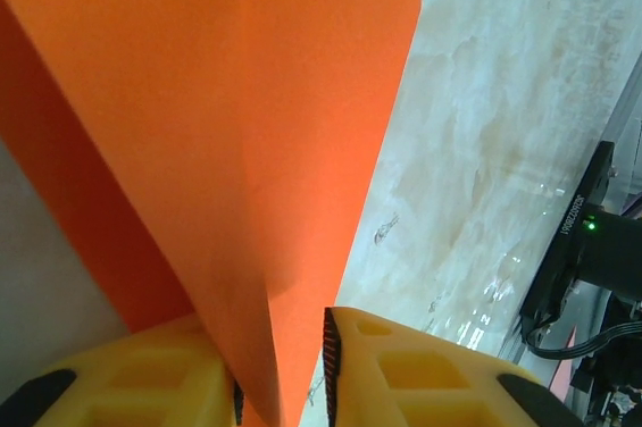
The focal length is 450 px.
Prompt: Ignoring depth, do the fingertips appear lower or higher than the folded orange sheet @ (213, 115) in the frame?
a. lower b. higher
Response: a

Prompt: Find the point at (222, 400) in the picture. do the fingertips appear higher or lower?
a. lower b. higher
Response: b

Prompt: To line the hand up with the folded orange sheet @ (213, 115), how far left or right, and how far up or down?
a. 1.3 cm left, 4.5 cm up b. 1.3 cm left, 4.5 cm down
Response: a

